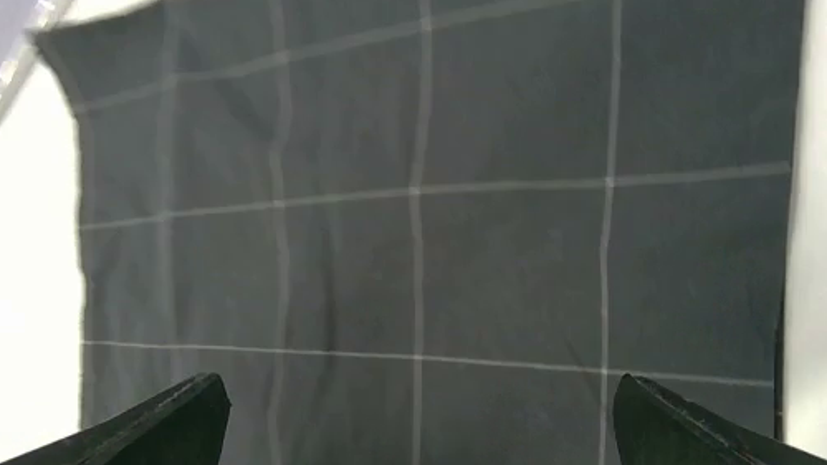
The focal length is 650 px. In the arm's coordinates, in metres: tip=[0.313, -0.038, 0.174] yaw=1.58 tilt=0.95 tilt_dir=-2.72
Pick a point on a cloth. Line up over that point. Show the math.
Cloth: pixel (505, 268)
Spot straight below the gripper: (608, 334)
Error right in the picture ≈ -0.050 m
Error up in the picture ≈ 0.030 m
Picture right, in the arm's axes = (cos(yaw), sin(yaw)) = (cos(1.58), sin(1.58)) = (-0.009, 1.000)
Picture up, in the arm's axes = (-sin(yaw), cos(yaw)) = (-1.000, -0.009)
Move = error right * picture right + error up * picture up = -0.050 * (-0.009, 1.000) + 0.030 * (-1.000, -0.009) = (-0.030, -0.050) m
New position = tip + move = (0.313, -0.038) + (-0.030, -0.050) = (0.283, -0.088) m
Distance to move = sqrt((-0.030)^2 + (-0.050)^2) = 0.058 m
Lined up before the move (within 0.02 m)? 0.058 >= 0.02, so no
